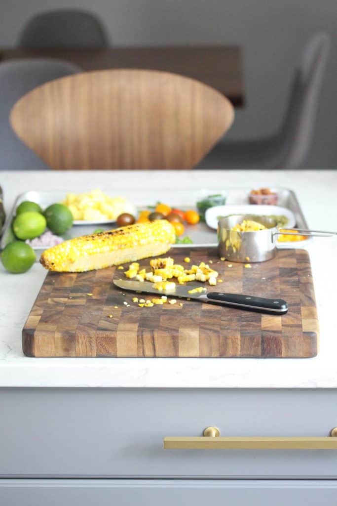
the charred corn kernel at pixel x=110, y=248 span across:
0.05 meters
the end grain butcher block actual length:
0.37 meters
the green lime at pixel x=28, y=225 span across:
0.05 meters
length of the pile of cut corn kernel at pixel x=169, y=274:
0.13 meters
